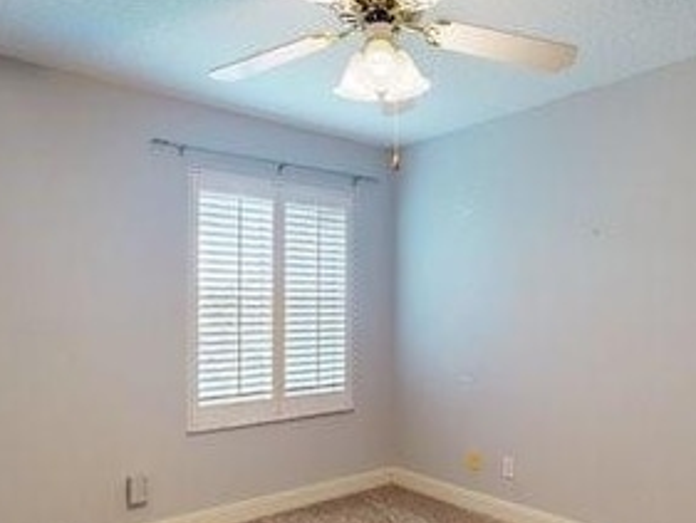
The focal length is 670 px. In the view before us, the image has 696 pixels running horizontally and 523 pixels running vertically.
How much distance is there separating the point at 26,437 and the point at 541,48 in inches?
108

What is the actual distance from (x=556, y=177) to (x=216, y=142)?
188 cm

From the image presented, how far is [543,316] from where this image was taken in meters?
3.68

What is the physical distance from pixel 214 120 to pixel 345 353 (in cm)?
164

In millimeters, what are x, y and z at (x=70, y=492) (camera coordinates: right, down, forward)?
(-1335, 1120, 3232)

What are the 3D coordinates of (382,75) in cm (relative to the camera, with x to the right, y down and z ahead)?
(11, -55, 208)

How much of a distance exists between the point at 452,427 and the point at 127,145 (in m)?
2.50

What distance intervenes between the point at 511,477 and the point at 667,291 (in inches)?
54.9

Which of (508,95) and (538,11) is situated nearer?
(538,11)

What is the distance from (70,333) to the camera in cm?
330

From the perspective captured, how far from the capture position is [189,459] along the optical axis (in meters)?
3.63

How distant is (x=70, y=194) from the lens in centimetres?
334

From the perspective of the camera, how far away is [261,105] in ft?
12.6

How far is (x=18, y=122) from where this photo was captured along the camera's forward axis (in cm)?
321

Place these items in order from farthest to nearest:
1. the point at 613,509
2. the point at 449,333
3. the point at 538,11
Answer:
the point at 449,333, the point at 613,509, the point at 538,11

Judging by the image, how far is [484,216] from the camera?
406 centimetres

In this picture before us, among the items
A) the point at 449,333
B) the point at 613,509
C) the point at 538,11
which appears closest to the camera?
the point at 538,11

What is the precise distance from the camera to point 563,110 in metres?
3.65

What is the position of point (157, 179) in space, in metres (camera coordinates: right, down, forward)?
(-1.00, -0.42, 3.63)

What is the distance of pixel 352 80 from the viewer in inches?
84.1

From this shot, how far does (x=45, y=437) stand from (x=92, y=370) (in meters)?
0.37

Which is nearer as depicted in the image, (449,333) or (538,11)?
(538,11)

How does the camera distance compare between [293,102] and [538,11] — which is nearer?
[538,11]
